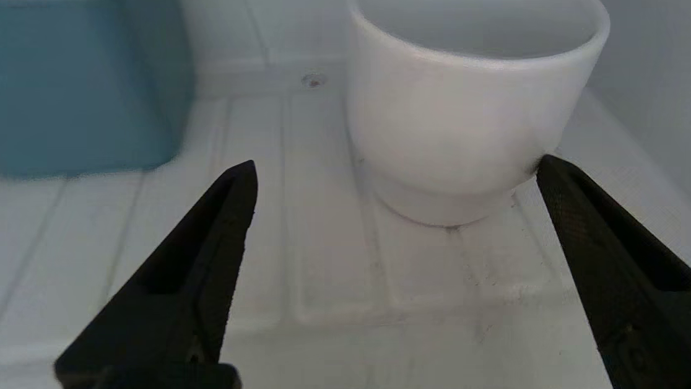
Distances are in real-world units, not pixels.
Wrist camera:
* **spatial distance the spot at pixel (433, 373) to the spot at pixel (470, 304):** 3 cm
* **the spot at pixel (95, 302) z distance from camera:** 14 cm
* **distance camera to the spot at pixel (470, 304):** 13 cm
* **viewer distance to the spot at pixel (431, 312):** 13 cm
